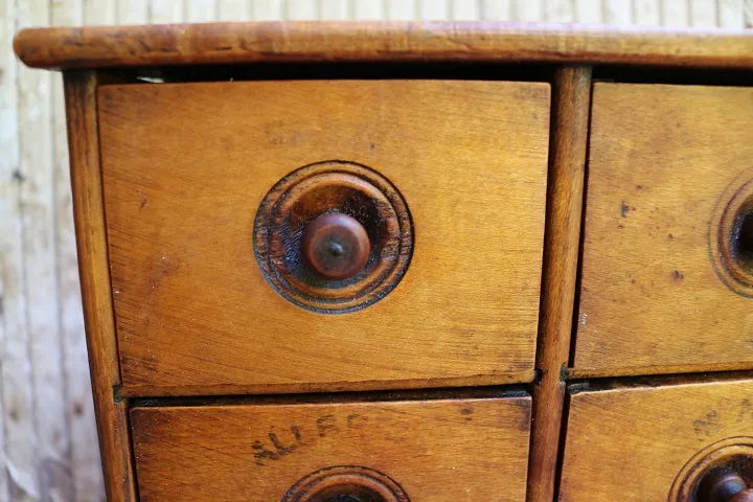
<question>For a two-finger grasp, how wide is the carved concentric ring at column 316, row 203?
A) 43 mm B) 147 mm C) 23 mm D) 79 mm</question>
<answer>A) 43 mm</answer>
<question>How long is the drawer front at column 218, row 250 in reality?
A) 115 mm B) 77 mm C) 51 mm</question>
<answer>A) 115 mm</answer>
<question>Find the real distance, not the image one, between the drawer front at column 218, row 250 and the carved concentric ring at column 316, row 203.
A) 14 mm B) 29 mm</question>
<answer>B) 29 mm</answer>
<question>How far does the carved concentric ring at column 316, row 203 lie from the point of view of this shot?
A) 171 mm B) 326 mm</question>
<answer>A) 171 mm</answer>
